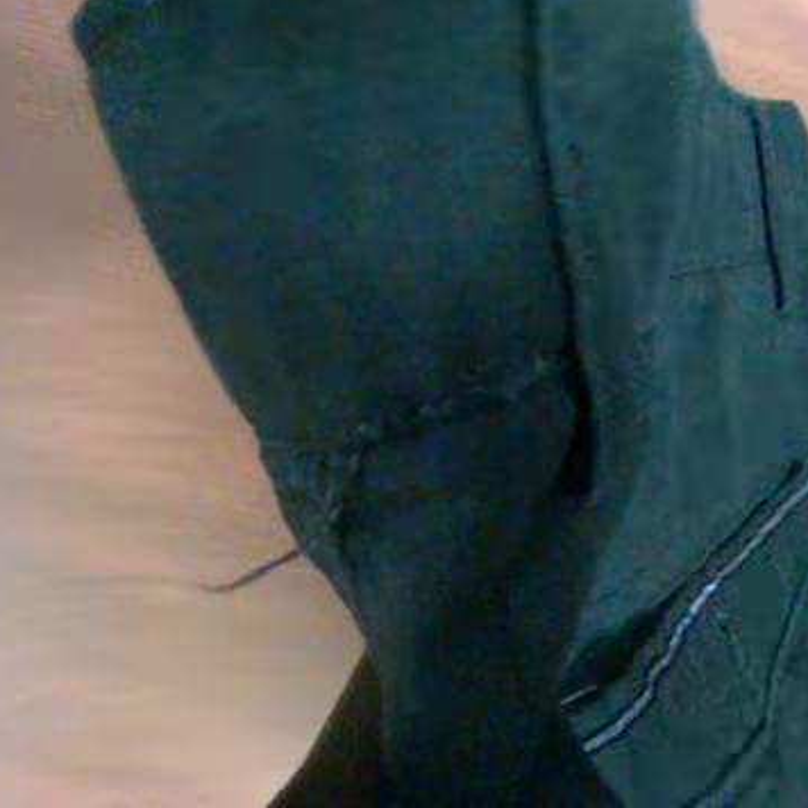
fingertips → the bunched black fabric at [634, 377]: 154 mm
